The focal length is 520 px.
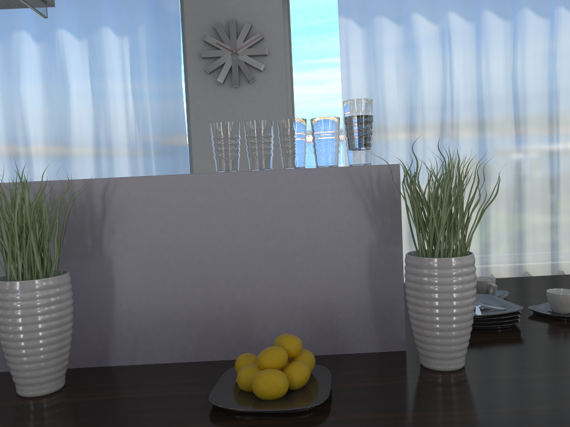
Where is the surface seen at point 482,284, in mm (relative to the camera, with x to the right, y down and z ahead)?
(640, 232, 1706)

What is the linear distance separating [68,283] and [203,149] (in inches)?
120

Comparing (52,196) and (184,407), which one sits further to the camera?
(52,196)

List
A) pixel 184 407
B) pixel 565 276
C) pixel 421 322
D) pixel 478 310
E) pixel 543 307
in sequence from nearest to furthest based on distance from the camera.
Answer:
pixel 184 407 → pixel 421 322 → pixel 478 310 → pixel 543 307 → pixel 565 276

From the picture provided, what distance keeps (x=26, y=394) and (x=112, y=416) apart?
24 centimetres

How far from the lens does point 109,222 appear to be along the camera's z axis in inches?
48.1

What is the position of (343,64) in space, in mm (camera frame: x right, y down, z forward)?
(460, -1178, 4156)

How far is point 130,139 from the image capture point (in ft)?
13.4

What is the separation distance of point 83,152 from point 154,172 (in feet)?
1.87

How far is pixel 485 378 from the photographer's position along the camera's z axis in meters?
1.06

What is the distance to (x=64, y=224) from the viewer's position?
122 centimetres

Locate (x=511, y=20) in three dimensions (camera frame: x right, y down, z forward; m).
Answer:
(1.77, -1.50, 4.11)

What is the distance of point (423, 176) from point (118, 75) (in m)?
2.54

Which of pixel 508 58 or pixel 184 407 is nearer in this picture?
pixel 184 407

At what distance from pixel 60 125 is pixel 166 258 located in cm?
333

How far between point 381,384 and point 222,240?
48 cm

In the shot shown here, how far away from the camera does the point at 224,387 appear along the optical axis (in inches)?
40.7

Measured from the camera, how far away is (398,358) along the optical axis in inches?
47.2

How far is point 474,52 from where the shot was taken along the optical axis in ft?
13.5

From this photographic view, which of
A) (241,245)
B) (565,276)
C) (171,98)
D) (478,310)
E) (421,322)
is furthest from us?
(171,98)

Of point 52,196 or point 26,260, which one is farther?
point 52,196

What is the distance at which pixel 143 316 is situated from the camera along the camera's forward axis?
4.06 feet

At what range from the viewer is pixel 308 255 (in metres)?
1.24
